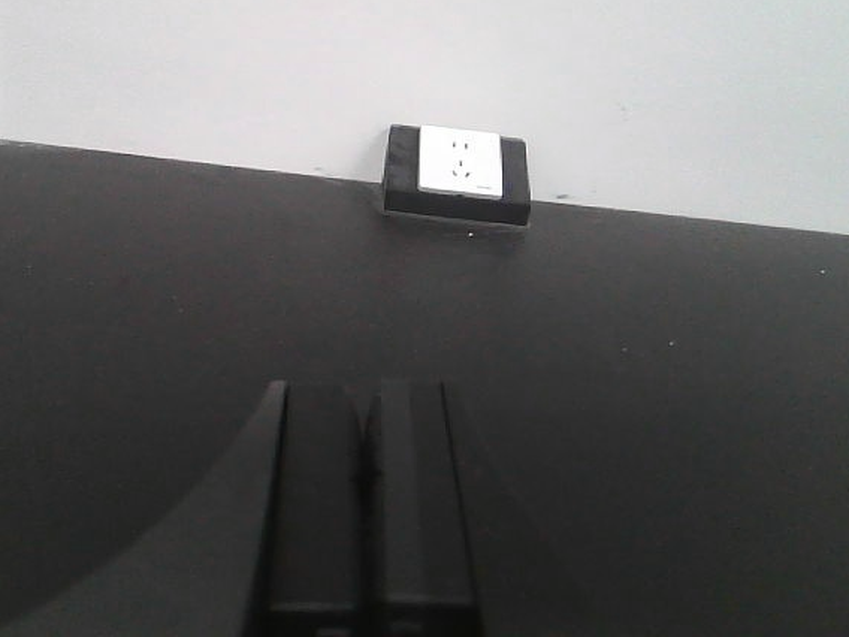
> What does the wall socket at pixel (x=459, y=162) measure across?
a) 0.085 meters b) 0.181 meters c) 0.040 meters d) 0.019 meters
a) 0.085 meters
> camera to the wall socket at pixel (x=459, y=162) distance pls
a) 1.556 meters b) 0.524 meters c) 0.753 meters d) 1.082 meters
c) 0.753 meters
